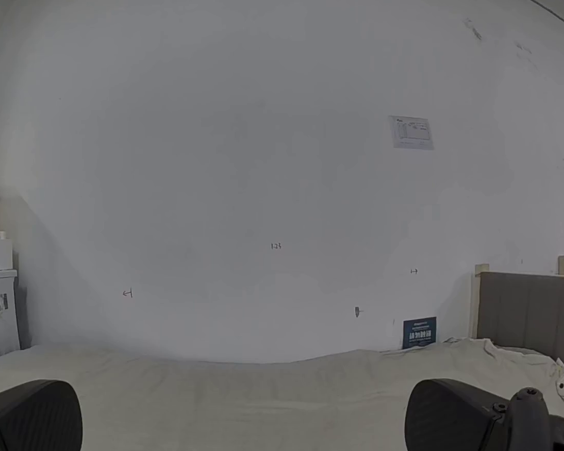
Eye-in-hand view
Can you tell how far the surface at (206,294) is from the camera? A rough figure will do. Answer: Its depth is about 45 in.
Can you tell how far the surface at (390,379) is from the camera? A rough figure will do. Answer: Its depth is about 32 in.
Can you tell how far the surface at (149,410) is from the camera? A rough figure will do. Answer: Its depth is about 24 in.
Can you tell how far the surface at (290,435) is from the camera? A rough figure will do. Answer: Its depth is about 22 in.
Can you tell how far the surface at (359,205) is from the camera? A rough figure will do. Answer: Its depth is about 48 in.
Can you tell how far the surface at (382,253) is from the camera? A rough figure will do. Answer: Its depth is about 48 in.
